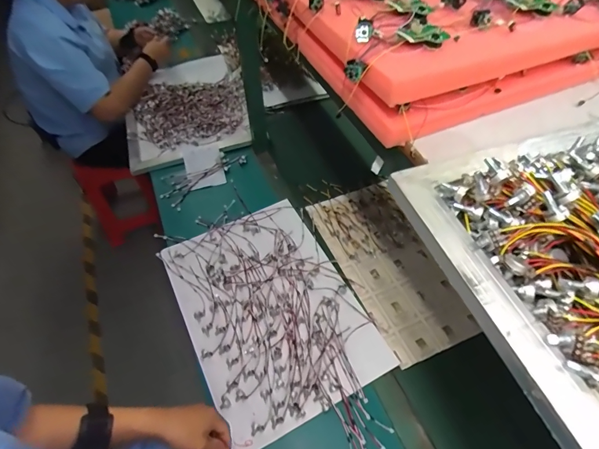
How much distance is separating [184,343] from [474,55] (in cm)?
171.5

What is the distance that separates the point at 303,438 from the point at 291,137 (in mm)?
962

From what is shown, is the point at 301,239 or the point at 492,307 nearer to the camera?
the point at 492,307

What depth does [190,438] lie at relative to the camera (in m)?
0.47

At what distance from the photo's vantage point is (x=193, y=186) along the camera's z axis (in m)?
1.01

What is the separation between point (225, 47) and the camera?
4.677 ft

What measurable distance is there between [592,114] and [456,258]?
330mm

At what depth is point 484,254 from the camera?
0.999 ft

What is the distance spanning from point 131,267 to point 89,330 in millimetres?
323

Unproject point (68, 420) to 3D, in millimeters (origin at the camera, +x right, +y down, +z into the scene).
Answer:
(-269, 229, 417)

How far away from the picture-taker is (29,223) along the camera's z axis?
1742 millimetres

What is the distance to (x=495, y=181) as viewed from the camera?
299 mm

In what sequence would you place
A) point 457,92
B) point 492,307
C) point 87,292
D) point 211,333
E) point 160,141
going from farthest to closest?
point 87,292, point 160,141, point 211,333, point 457,92, point 492,307

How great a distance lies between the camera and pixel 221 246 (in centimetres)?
87.3

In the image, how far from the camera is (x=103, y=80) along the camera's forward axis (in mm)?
1081

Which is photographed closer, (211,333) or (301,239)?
(211,333)

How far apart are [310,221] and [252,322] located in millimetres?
306

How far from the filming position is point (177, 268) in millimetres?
856

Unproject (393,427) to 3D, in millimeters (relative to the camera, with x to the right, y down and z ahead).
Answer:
(170, 369, 653)

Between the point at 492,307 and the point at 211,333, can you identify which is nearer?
the point at 492,307

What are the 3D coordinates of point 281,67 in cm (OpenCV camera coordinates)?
(-6.9, -59.5, 135.8)

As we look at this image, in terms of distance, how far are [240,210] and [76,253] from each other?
115.6cm

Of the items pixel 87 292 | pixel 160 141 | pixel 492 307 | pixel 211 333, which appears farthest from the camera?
pixel 87 292
